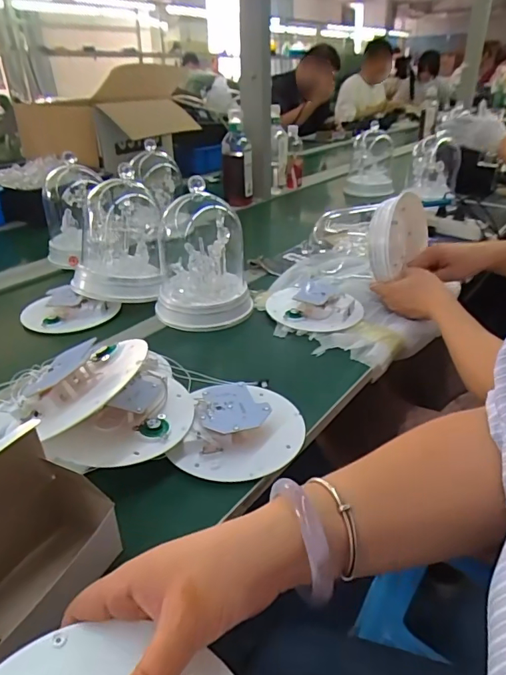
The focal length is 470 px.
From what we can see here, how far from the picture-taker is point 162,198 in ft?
3.382

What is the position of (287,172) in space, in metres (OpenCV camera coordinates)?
(0.102, -0.483, 1.379)

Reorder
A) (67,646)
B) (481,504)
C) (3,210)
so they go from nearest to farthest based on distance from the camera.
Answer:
(67,646) → (481,504) → (3,210)

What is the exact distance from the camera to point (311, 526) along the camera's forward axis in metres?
0.263

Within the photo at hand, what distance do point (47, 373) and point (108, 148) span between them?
1048mm

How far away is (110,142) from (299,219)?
57.5 cm

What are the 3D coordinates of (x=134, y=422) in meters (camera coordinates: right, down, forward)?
(-0.118, 0.084, 0.468)

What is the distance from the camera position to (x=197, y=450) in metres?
0.461

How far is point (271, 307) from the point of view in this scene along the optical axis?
730 mm

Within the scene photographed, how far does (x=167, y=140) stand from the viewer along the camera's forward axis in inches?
53.26

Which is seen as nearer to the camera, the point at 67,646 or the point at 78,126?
the point at 67,646

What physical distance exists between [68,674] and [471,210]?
1.163 metres

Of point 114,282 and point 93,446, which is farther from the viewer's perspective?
point 114,282

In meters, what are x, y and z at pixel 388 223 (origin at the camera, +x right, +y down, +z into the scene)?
(0.203, -0.171, 0.706)

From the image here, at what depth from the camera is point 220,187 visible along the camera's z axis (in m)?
1.545

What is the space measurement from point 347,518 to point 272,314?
1.533 ft

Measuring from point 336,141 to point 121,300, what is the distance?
1720 mm

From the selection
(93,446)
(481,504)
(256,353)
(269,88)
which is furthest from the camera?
(269,88)

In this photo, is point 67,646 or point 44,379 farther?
point 44,379

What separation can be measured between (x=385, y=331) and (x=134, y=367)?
388 millimetres

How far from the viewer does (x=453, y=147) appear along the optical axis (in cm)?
117.7

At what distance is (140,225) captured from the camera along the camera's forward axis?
74.5cm

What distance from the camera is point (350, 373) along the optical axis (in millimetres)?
621
